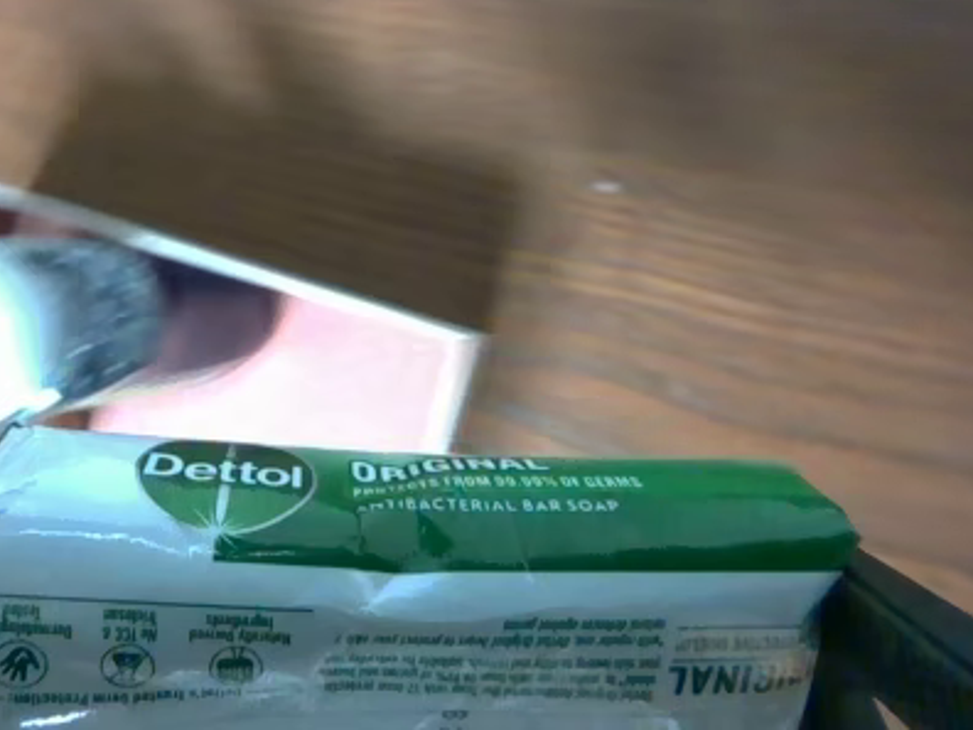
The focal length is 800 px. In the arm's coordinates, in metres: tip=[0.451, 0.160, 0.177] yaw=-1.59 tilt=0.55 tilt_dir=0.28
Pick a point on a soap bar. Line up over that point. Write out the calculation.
Soap bar: pixel (178, 583)
Spot straight below the gripper: (384, 576)
Offset right in the picture ≈ -0.013 m
Offset up in the picture ≈ 0.007 m
Picture right, in the arm's axes = (cos(yaw), sin(yaw)) = (cos(-1.59), sin(-1.59)) = (-0.019, -1.000)
Picture up, in the arm's axes = (-sin(yaw), cos(yaw)) = (1.000, -0.019)
Move = offset right × picture right + offset up × picture up = -0.013 × (-0.019, -1.000) + 0.007 × (1.000, -0.019) = (0.007, 0.013) m
Target = tip + move = (0.451, 0.160) + (0.007, 0.013) = (0.458, 0.173) m
Length of the move = √(0.007² + 0.013²) = 0.015 m
Lined up before the move (within 0.02 m)? 0.015 < 0.02, so yes
